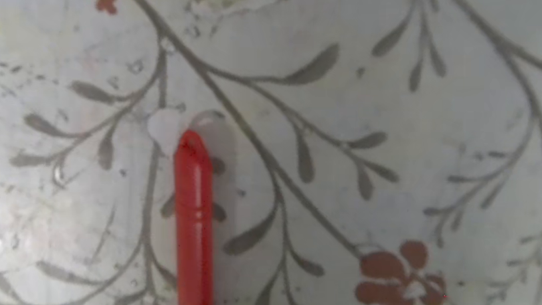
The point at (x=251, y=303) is 0.000 metres above the table.
